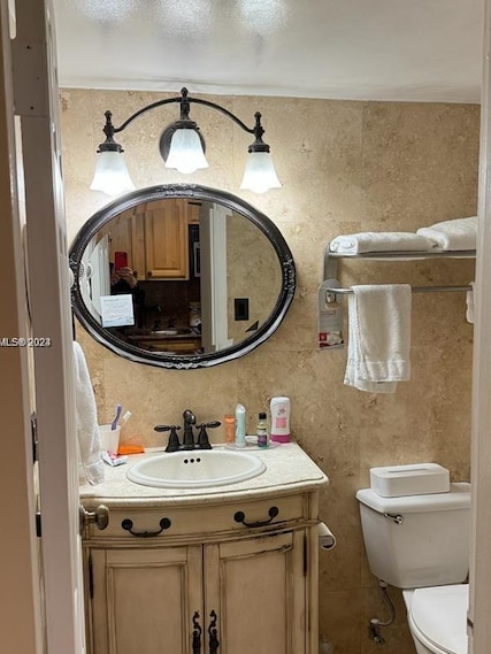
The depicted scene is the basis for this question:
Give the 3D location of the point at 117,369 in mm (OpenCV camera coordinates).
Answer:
(-454, 152, 2405)

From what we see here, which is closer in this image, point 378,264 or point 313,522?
point 313,522

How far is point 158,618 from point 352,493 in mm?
935

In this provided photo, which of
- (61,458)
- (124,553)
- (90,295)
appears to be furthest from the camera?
(90,295)

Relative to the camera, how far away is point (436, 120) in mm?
2562

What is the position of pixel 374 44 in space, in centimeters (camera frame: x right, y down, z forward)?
(37, -80, 192)

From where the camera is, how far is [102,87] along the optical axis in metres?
2.31

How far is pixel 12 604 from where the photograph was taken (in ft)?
3.12

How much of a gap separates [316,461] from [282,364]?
404 millimetres

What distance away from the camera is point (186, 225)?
7.88 ft

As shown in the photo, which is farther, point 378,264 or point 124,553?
point 378,264

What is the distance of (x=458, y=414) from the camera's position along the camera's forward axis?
2676mm

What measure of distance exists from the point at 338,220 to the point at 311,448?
0.88 meters

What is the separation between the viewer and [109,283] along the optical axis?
7.75 ft

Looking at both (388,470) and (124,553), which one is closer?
(124,553)

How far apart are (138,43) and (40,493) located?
4.56 ft

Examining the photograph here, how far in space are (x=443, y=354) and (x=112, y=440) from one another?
1.32m

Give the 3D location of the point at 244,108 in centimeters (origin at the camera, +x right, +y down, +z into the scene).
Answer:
(0, -78, 243)

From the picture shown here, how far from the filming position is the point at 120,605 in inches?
78.9

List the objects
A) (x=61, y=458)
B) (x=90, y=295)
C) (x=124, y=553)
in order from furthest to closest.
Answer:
(x=90, y=295), (x=124, y=553), (x=61, y=458)

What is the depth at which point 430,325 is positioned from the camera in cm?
263

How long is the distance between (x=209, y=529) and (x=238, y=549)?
0.39ft

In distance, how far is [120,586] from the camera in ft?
6.58
